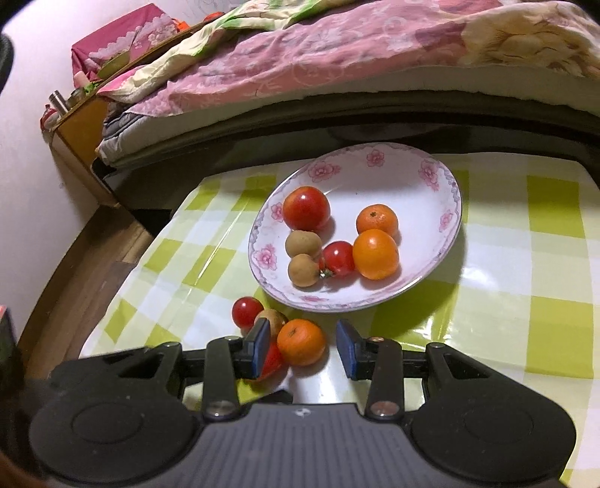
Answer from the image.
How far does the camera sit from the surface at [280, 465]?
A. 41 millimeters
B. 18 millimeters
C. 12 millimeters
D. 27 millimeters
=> A. 41 millimeters
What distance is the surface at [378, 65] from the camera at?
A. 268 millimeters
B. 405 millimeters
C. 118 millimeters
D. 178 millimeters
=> D. 178 millimeters
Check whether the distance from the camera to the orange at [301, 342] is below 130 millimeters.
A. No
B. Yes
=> A. No
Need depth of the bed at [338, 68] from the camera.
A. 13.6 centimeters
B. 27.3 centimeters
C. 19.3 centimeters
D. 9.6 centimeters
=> C. 19.3 centimeters
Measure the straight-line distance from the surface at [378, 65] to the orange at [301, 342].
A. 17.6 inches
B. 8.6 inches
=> B. 8.6 inches
